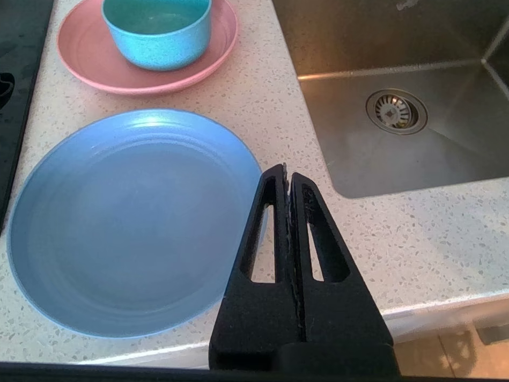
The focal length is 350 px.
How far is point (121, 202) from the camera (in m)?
0.296
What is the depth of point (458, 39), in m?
0.677
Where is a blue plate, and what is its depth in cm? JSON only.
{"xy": [134, 201], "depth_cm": 29.7}
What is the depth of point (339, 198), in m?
0.304
